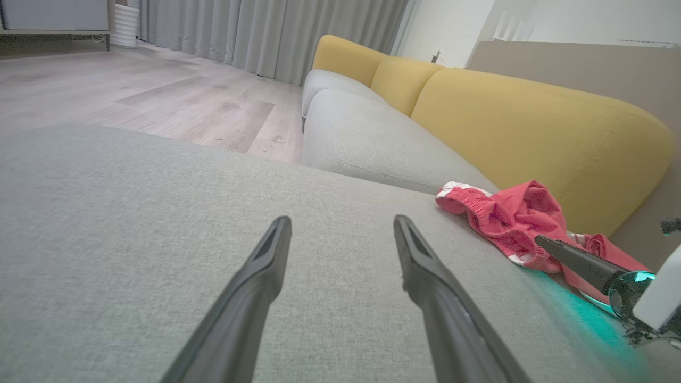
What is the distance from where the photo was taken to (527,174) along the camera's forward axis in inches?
29.34

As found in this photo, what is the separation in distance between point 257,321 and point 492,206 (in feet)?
1.15

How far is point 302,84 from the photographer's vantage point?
3352 millimetres

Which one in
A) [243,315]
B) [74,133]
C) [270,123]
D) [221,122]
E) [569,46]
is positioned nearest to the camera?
[243,315]

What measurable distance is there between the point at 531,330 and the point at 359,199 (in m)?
0.22

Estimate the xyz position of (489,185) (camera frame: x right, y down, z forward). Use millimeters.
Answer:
(434, -51, 751)

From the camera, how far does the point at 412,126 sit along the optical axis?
3.585ft

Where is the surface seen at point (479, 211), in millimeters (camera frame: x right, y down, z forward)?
(181, 10, 337)

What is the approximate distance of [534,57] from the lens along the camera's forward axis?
3.917ft

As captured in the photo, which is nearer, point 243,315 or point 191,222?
point 243,315

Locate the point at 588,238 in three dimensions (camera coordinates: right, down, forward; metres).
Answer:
(0.390, 0.055, 0.394)

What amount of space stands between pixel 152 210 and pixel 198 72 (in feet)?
9.03

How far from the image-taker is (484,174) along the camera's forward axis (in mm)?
902

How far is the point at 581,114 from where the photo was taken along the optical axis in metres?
0.65

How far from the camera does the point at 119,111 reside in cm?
119.1

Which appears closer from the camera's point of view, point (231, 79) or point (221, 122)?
point (221, 122)

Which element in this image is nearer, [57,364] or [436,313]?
[436,313]

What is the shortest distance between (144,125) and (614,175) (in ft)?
5.57

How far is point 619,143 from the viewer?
0.59 m

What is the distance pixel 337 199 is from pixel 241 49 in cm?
353.7

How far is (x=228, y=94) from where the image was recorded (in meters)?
2.01

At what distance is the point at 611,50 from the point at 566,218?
708 millimetres

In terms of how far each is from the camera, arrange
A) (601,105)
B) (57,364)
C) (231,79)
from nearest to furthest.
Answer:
(57,364)
(601,105)
(231,79)
